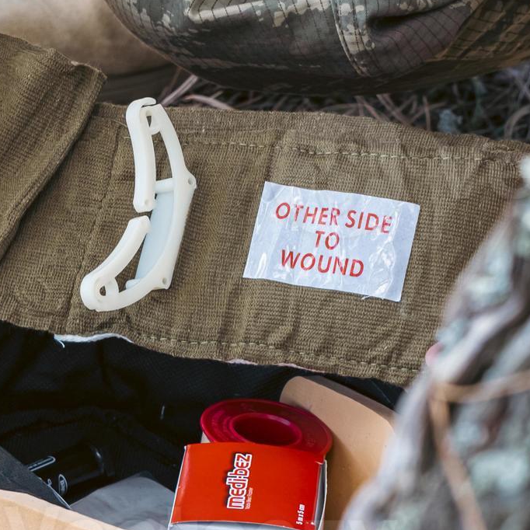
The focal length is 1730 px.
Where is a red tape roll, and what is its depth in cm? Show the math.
Position in the image: (266, 425)
Edges: (201, 416), (332, 437)
Span in pixels = √((332 − 201)² + (437 − 416)²) = 133 px
Real span ≈ 5.8 cm
Depth = focal length × real span ÷ span in pixels = 1730 × 5.8 ÷ 133 = 75.4 cm
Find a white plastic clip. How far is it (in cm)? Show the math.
Position in the image: (149, 215)
Edges: (125, 308), (166, 112)
Span in pixels = √((166 − 125)² + (308 − 112)²) = 200 px
Real span ≈ 8.4 cm
Depth = focal length × real span ÷ span in pixels = 1730 × 8.4 ÷ 200 = 72.7 cm
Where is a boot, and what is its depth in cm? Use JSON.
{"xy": [68, 23], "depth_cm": 100.6}
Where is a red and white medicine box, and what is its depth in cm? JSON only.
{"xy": [255, 510], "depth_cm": 69.8}
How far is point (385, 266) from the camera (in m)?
0.700
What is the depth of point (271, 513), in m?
0.699
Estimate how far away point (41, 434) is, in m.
0.815
